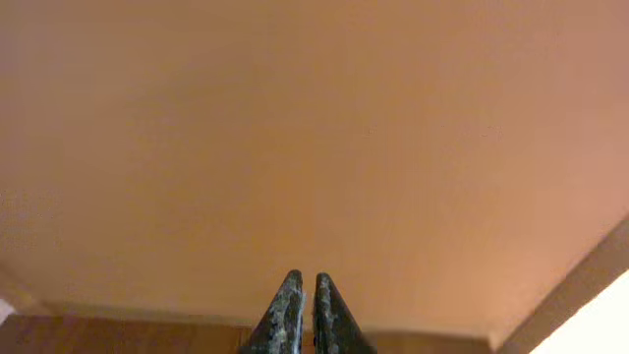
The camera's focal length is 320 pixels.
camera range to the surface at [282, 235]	379 millimeters
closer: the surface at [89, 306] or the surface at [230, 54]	the surface at [230, 54]
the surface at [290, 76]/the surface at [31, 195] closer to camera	the surface at [290, 76]
